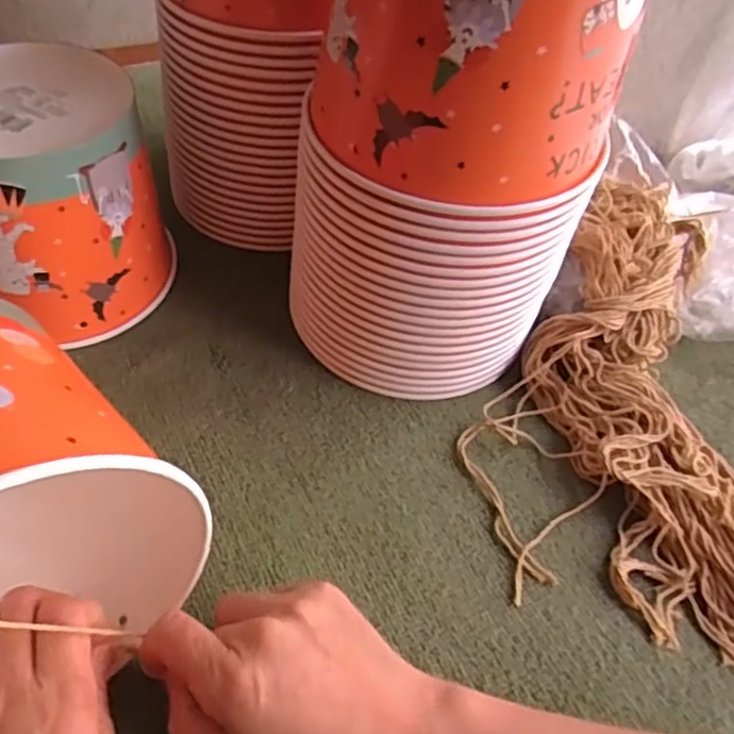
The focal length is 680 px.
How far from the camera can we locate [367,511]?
39.1 centimetres

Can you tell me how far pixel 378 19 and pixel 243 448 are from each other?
0.242 metres

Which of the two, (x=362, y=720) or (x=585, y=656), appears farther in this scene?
(x=585, y=656)

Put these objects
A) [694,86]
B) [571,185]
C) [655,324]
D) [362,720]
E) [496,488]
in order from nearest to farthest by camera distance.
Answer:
[362,720]
[571,185]
[496,488]
[655,324]
[694,86]

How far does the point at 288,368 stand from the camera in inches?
17.42

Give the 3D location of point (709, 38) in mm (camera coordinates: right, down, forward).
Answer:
(555, -542, 1171)

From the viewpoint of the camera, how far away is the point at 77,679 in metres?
0.265

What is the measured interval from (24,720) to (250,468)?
0.174m

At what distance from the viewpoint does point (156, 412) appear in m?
0.406

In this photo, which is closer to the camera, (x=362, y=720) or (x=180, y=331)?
(x=362, y=720)

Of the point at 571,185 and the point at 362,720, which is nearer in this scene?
the point at 362,720

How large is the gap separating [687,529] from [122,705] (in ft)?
0.995

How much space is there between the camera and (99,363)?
42.1 centimetres

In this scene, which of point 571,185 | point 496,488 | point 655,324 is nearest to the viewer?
point 571,185

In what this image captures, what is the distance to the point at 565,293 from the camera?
0.471m

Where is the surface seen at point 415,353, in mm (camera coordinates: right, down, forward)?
(28, -9, 420)

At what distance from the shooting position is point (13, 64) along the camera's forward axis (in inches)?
15.59

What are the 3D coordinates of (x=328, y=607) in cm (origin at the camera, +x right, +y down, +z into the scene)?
(-1.8, 10.3, 30.1)

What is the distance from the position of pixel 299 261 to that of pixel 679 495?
0.844 ft

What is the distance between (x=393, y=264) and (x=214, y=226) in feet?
0.590

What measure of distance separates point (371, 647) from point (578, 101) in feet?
0.825

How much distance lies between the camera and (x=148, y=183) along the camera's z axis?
16.17 inches

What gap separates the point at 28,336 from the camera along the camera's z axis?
0.943 feet
